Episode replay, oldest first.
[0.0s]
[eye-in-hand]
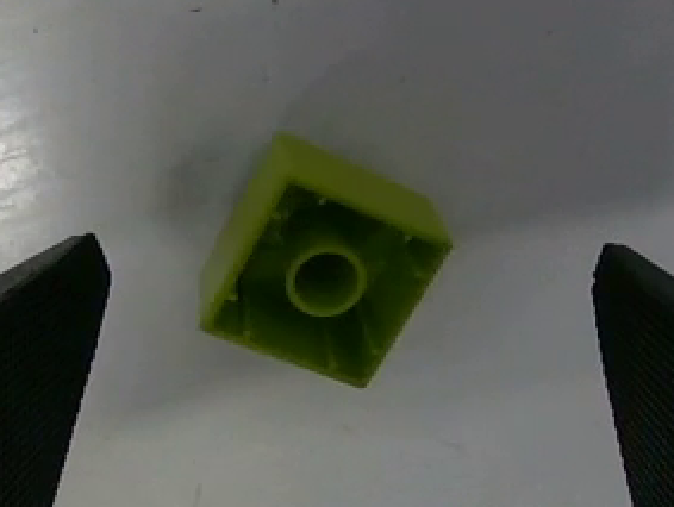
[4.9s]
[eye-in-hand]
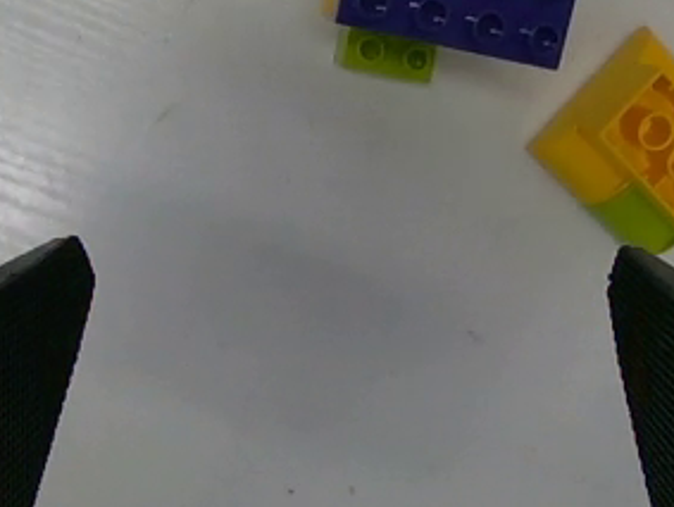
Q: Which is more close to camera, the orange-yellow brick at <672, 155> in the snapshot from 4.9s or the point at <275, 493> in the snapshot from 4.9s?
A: the orange-yellow brick at <672, 155> in the snapshot from 4.9s
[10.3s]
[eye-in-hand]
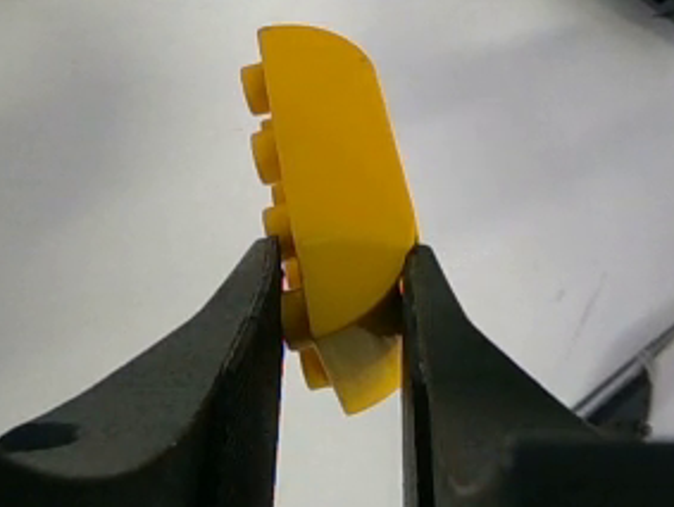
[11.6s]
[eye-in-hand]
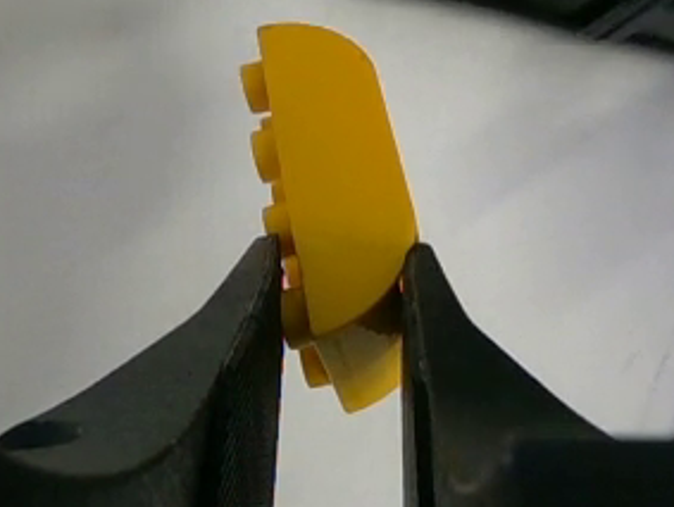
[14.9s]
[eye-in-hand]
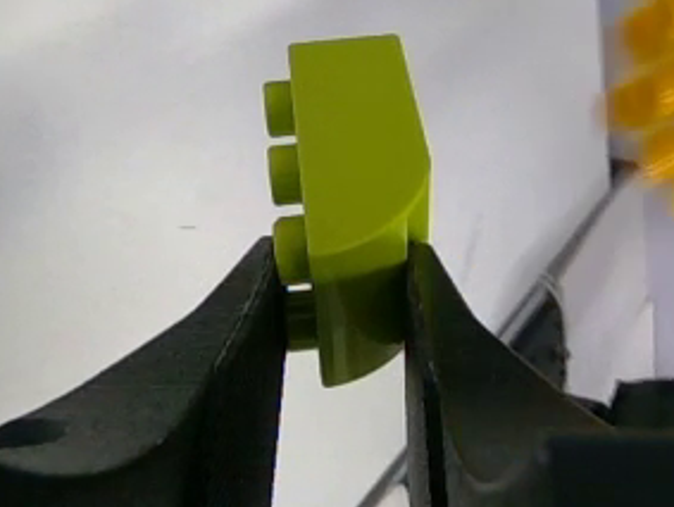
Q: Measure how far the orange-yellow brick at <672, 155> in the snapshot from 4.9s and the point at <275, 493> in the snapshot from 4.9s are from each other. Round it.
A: approx. 0.19 meters
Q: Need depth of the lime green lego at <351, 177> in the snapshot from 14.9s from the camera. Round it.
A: approx. 0.14 meters
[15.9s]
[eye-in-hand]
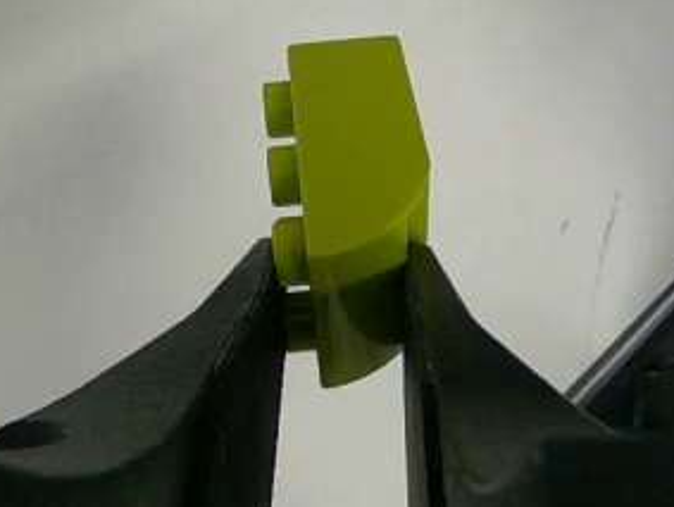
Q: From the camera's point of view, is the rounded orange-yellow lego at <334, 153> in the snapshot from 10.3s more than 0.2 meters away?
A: no
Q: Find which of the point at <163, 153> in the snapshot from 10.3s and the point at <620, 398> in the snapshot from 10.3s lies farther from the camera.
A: the point at <620, 398> in the snapshot from 10.3s
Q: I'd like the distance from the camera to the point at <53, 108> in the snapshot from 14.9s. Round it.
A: approx. 0.29 meters
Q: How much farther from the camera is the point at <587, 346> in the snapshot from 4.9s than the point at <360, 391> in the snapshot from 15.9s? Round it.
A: 0.28 meters
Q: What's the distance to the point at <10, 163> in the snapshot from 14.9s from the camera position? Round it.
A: approx. 0.28 meters
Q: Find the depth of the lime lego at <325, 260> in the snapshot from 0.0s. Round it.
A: approx. 0.16 meters
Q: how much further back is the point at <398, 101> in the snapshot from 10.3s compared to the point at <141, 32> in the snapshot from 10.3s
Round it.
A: approx. 0.10 meters
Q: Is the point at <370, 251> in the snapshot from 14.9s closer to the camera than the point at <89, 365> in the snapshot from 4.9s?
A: yes
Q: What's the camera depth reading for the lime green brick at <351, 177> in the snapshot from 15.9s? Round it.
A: approx. 0.14 meters
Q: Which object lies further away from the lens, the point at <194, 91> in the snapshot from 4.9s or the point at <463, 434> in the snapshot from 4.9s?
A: the point at <463, 434> in the snapshot from 4.9s
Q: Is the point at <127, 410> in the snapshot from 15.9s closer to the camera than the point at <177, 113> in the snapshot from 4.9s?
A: yes
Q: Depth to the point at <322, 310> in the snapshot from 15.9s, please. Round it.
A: approx. 0.11 meters
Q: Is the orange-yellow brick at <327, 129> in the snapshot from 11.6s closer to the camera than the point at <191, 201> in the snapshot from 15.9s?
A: yes
